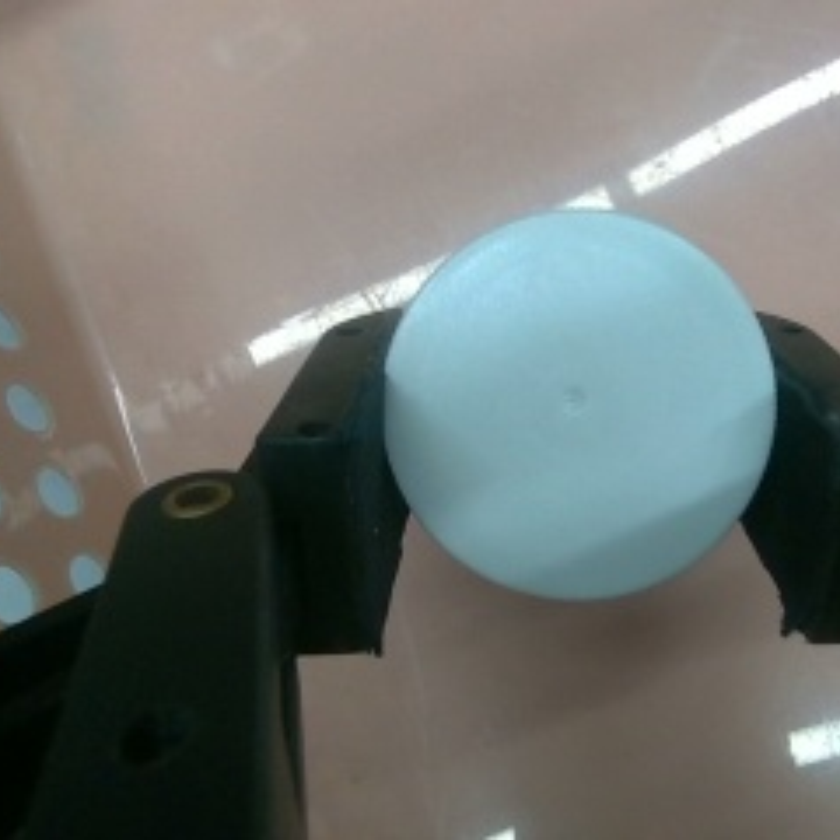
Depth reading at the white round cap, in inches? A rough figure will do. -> 3
